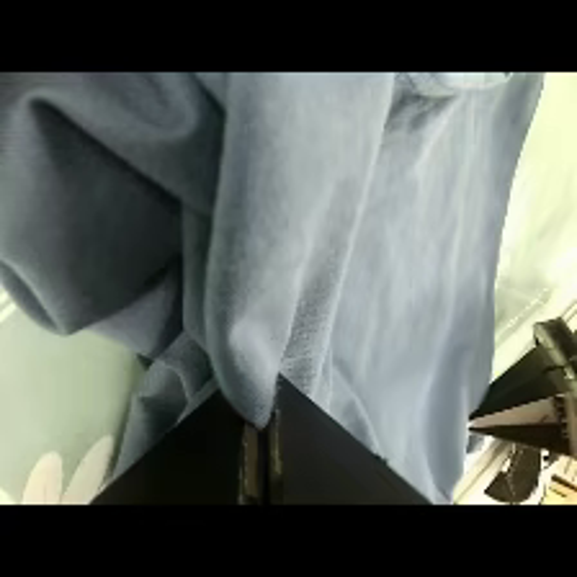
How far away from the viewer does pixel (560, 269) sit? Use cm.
56.0
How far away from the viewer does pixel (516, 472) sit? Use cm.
68.0
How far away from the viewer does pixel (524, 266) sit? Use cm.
48.5
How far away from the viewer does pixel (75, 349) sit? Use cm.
19.3
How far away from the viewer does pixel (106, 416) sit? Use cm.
21.6
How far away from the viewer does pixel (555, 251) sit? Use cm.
52.7
